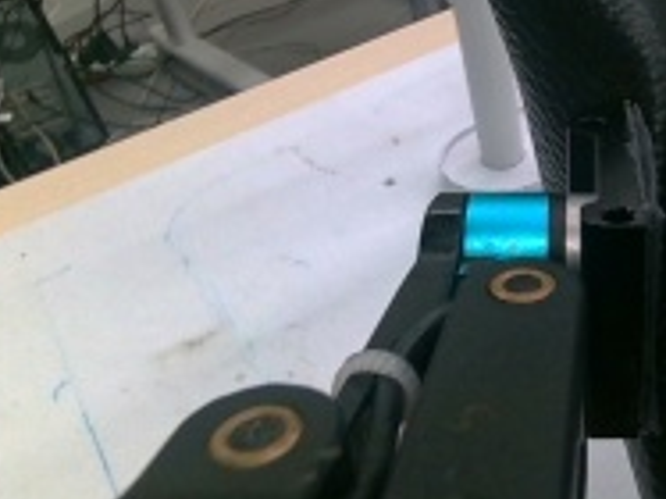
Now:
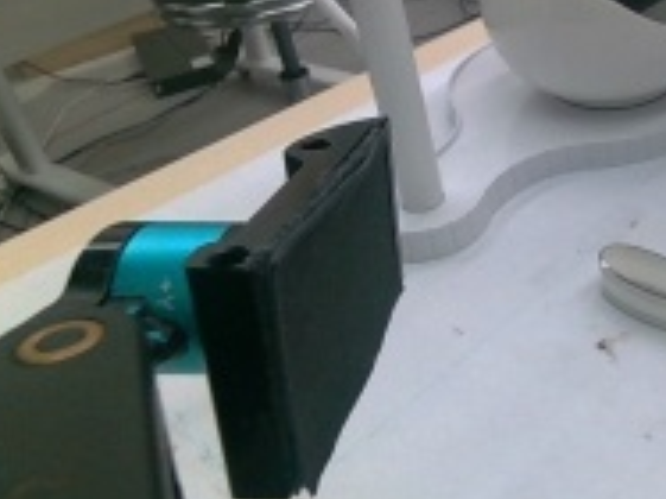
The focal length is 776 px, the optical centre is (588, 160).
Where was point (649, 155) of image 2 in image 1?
out of view
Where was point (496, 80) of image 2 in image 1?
hidden
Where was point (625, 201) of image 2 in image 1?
out of view
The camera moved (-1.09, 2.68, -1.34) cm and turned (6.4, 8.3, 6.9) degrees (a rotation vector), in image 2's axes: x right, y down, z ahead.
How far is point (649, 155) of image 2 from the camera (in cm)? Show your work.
Same point in image 1: out of view, so can't triangulate
Estimated depth ≈ 39.2 cm
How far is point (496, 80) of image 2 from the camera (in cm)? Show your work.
Same point in image 1: hidden, so can't triangulate
Estimated depth ≈ 45.6 cm
